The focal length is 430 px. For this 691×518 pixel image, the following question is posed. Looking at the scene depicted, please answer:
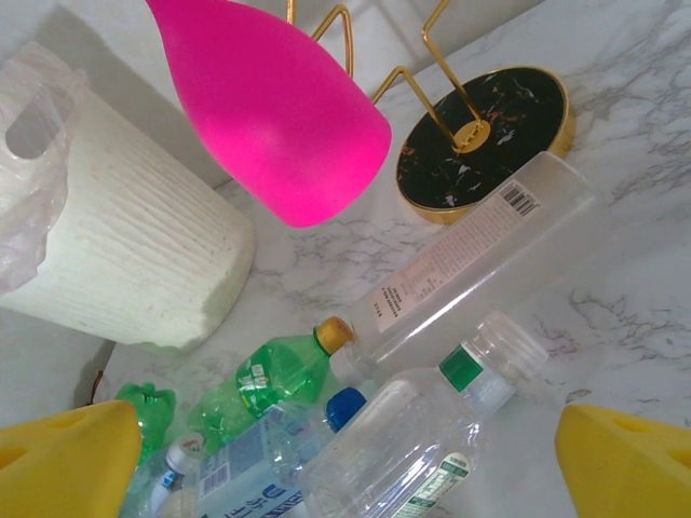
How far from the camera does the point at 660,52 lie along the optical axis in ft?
1.01

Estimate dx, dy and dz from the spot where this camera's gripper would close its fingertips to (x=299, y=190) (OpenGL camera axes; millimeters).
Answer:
(-23, 71, -115)

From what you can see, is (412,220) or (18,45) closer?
(412,220)

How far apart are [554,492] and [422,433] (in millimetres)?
74

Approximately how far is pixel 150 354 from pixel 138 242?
9.43 inches

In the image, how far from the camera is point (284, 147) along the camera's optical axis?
7.53 inches

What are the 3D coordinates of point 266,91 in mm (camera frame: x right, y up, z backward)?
(-34, 73, -180)

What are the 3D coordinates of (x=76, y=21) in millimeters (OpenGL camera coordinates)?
(-329, 295, -514)

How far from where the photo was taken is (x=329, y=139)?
0.20 meters

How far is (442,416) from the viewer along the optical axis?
0.747 feet

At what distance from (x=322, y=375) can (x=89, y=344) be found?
0.60 metres

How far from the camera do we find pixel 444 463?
0.23 m

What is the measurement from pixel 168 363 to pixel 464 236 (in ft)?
1.45

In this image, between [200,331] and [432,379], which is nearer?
[432,379]

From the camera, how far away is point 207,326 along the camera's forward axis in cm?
50.7

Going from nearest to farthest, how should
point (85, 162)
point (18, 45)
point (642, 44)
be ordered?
point (642, 44) < point (85, 162) < point (18, 45)

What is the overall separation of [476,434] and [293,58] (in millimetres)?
217

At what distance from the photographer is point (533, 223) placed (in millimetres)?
242

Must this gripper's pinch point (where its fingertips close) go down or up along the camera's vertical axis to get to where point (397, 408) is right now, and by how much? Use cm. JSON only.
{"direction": "down", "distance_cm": 4.7}

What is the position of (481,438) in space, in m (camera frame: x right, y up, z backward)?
(0.078, -0.101, -0.243)

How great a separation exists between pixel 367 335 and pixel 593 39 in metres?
0.32

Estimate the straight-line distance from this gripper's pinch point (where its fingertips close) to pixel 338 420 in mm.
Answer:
200

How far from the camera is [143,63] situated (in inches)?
21.68

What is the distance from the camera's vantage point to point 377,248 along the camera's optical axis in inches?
15.84

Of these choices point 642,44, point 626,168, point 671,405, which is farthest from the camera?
point 642,44

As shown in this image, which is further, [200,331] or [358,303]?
[200,331]

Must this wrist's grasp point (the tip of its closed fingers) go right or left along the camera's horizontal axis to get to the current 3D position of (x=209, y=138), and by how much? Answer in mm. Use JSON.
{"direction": "left", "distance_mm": 64}
